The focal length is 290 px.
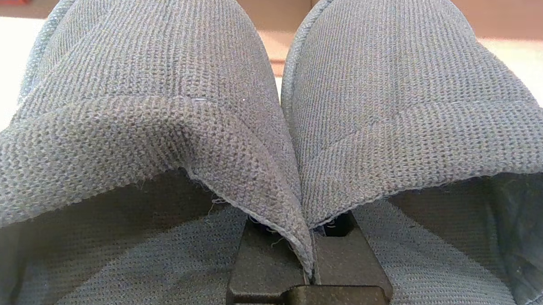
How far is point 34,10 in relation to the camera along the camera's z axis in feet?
2.099

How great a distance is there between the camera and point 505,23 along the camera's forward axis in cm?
77.2

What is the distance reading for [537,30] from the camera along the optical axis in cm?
77.1

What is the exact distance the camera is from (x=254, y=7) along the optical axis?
658 mm

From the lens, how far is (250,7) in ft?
2.140

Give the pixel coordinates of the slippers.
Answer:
(156,83)

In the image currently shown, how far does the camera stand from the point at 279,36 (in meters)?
0.650
